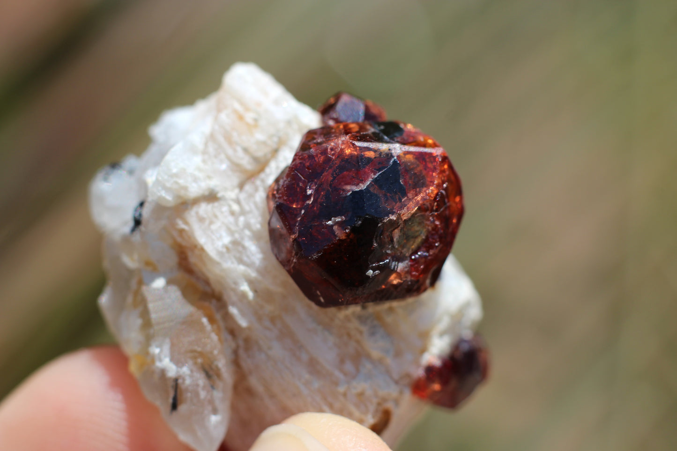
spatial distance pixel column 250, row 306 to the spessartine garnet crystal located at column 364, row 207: 1.9 cm.
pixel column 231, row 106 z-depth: 8.2 cm.
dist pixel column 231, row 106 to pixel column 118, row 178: 1.7 cm.
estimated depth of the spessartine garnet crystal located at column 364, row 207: 6.9 cm.
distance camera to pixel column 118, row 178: 8.8 cm.
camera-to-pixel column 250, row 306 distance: 8.0 cm.
